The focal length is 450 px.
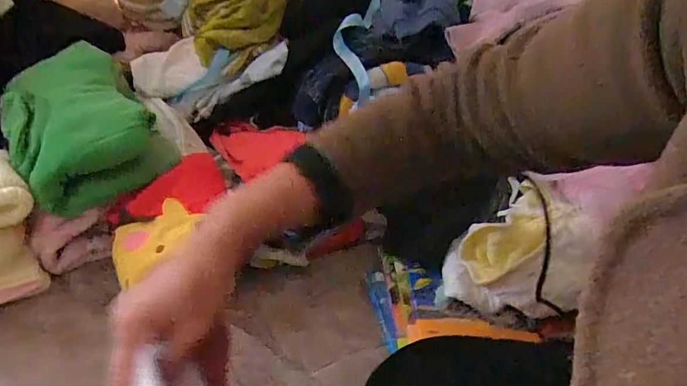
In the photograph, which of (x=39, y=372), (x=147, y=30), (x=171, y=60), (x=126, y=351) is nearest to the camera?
(x=126, y=351)

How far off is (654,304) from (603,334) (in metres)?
0.022

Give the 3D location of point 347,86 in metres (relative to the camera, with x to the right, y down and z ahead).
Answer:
(0.004, -0.138, 0.594)

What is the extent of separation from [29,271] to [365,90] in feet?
1.475

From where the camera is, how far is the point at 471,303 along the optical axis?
0.525 meters

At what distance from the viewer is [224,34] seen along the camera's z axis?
64.5 centimetres

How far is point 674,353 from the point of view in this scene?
16.7cm

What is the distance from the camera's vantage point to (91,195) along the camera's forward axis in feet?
1.636

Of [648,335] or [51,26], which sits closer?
[648,335]

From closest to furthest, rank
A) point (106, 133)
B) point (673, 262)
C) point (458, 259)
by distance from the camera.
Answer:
point (673, 262), point (106, 133), point (458, 259)

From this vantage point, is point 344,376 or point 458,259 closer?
point 344,376

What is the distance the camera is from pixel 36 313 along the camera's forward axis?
1.541 feet

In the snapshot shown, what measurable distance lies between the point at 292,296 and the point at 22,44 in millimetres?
596

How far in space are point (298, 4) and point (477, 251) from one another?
1.616ft

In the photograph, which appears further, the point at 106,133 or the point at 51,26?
the point at 51,26

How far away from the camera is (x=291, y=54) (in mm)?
628

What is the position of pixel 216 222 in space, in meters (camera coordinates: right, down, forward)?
(-0.089, 0.021, 0.308)

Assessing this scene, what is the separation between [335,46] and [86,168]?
352 mm

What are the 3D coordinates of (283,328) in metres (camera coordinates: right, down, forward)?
(-0.069, 0.152, 0.498)

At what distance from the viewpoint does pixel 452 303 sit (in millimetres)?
525

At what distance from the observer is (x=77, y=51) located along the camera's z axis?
58.9 centimetres

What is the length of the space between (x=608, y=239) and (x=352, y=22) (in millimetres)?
538

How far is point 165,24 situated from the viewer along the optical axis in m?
0.872
